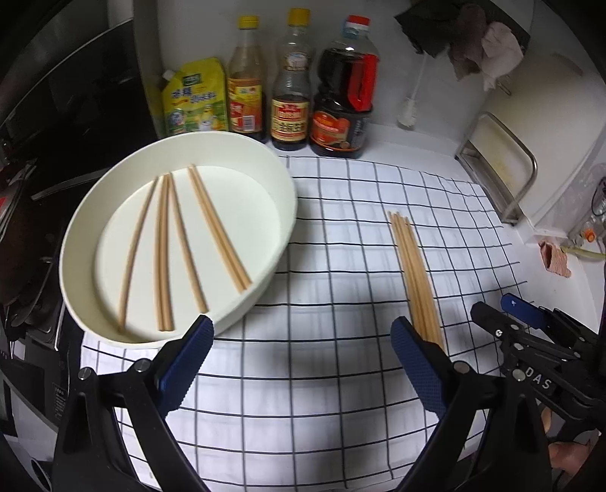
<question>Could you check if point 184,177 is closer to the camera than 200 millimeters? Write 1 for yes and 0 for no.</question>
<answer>0</answer>
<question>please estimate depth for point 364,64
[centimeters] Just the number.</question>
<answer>23.5</answer>
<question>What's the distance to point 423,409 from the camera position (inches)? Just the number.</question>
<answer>7.2</answer>
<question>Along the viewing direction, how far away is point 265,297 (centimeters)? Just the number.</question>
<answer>24.3</answer>
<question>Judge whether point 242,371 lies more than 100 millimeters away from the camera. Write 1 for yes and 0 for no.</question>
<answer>1</answer>
